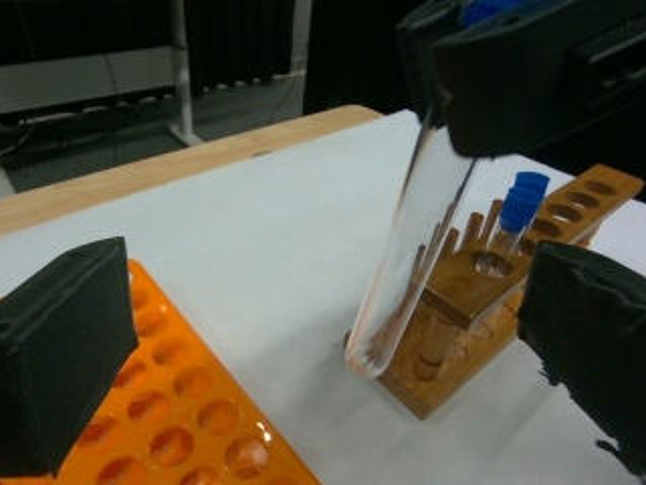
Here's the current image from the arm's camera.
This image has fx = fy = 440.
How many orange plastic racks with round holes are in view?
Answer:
There is one orange plastic rack in view.
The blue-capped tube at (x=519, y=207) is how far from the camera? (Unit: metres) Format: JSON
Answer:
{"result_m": 0.224}
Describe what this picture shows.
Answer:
Black grippers are seen over a white-covered table, one of them holding a clear tube near a wooden test tube rack, with an orange rack full of holes at the lower left.
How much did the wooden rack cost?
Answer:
I can't tell the wooden rack's price from a photo.
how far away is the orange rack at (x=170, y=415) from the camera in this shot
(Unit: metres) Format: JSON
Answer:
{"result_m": 0.188}
